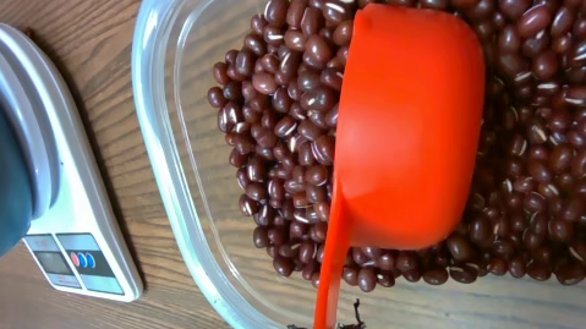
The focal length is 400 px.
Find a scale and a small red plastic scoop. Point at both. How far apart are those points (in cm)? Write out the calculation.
Scale: pixel (74, 239), depth ≈ 30.9 cm
Small red plastic scoop: pixel (411, 104), depth ≈ 8.6 cm
Offset in the image plane ≈ 22.5 cm
Depth offset = 30.9 − 8.6 = 22.3 cm
Distance = √(offset in the image plane² + depth offset²) = √(22.5² + 22.3²) = 31.7 cm
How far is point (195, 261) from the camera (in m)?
0.131
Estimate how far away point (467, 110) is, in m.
0.087
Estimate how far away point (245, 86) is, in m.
0.128
